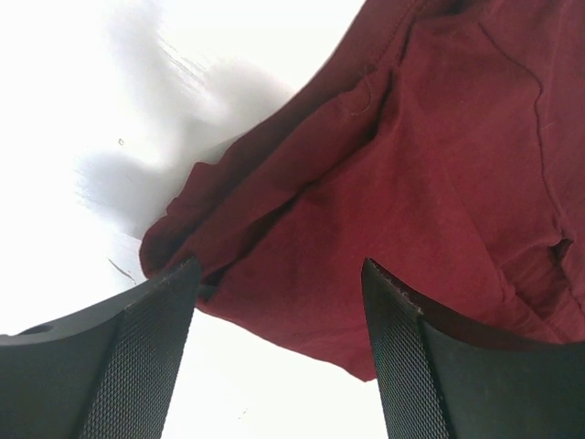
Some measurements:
Between the surface at 400,32 and the surface at 261,247, the distance is 11 cm.
As far as I can tell, the surface at 261,247 is 18 cm from the camera.
From the viewpoint of this photo, the surface at 230,311 is 18 cm away.
The straight-line distance between the surface at 69,34 and the surface at 303,150 is 9 cm.
Going straight from the surface at 298,312 to the surface at 230,311 covers 4 cm.
How much farther the surface at 298,312 is than the surface at 39,56 from the camera: 8 cm.
Between the surface at 400,32 and the surface at 69,34, the more distant from the lens is the surface at 400,32.
As far as I can tell, the surface at 303,150 is 15 cm from the camera.
